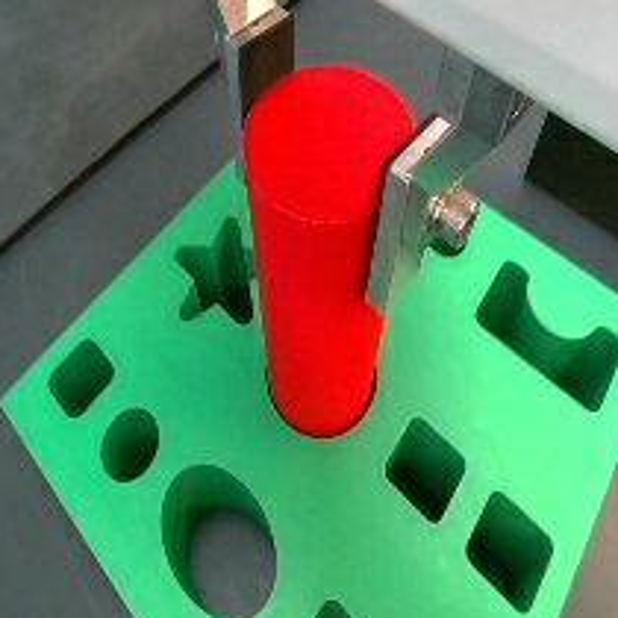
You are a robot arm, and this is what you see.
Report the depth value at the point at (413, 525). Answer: Depth: 0.191m.
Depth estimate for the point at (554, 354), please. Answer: 0.238m.
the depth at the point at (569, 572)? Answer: It's 0.183m away.
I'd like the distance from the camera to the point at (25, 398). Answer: Estimated at 0.218m.
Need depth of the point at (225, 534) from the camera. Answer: That's 0.237m.
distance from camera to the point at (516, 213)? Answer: I'd estimate 0.330m.
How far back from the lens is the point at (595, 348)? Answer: Close to 0.239m.
